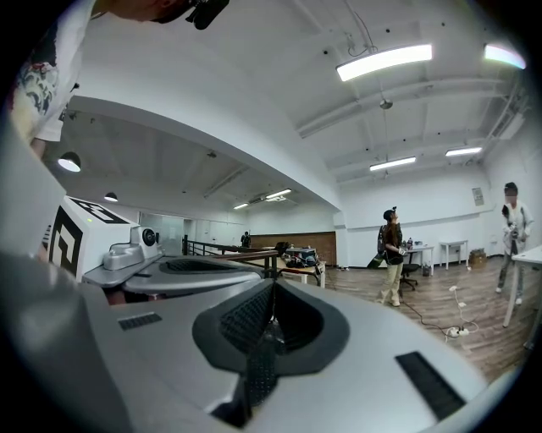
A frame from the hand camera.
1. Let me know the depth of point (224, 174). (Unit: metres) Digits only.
4.7
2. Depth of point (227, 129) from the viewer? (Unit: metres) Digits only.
1.2
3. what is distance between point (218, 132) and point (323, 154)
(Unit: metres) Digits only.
3.2
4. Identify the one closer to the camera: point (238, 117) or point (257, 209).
point (238, 117)
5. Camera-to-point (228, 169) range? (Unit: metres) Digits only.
4.4
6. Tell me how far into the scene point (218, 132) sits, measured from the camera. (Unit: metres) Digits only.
1.1
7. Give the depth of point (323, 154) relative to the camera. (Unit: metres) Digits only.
3.4
